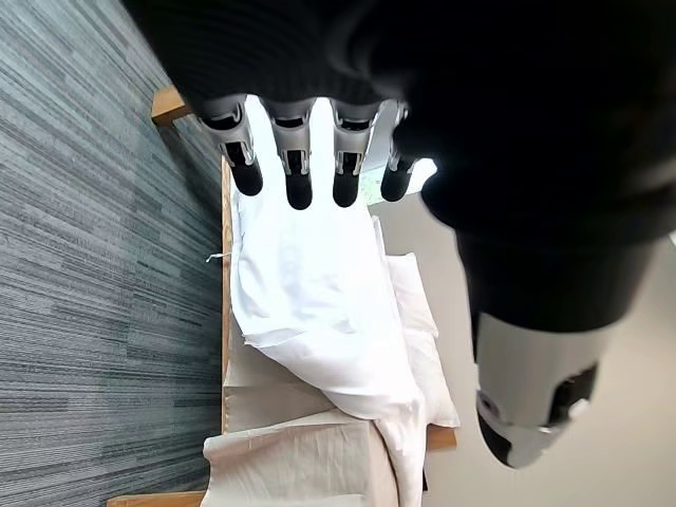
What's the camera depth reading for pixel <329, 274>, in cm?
Pixel <329, 274> appears at a camera distance of 66.6 cm.
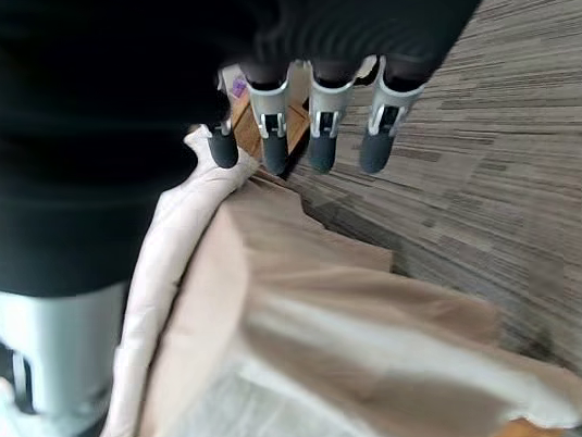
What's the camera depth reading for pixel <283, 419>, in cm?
Pixel <283, 419> appears at a camera distance of 30.3 cm.
